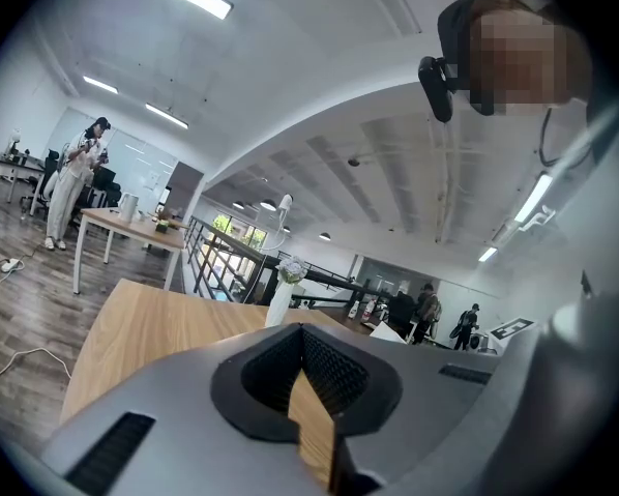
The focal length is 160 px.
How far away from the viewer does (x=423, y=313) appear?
109.90 inches

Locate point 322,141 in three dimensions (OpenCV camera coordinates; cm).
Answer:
(30.4, -233.8, 303.6)

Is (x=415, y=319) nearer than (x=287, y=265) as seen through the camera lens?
No

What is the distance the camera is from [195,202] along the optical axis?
3.746m

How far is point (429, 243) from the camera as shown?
185.76 inches

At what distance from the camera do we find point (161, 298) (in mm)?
410

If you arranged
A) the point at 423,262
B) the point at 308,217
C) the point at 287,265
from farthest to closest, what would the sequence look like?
the point at 308,217 > the point at 423,262 > the point at 287,265

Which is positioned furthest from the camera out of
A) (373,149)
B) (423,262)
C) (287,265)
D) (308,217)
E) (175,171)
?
(308,217)

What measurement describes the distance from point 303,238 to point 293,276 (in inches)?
240.00

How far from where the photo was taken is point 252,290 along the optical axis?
0.895m

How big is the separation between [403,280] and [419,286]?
598 mm

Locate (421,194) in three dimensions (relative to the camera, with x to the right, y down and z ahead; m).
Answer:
(2.720, -1.292, 3.240)

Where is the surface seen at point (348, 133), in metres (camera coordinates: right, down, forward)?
(0.768, -2.211, 2.581)

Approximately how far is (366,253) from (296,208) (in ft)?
11.334

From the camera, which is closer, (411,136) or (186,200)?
(411,136)

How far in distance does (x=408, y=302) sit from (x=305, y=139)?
8.553 feet

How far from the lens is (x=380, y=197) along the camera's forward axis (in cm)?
418.0

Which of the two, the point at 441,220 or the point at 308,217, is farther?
the point at 308,217

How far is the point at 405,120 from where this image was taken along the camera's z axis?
1817mm

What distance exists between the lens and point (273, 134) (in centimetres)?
145.6

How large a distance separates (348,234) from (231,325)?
585.1cm

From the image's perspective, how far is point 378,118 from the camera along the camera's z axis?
0.860 meters

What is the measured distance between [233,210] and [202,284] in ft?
13.652
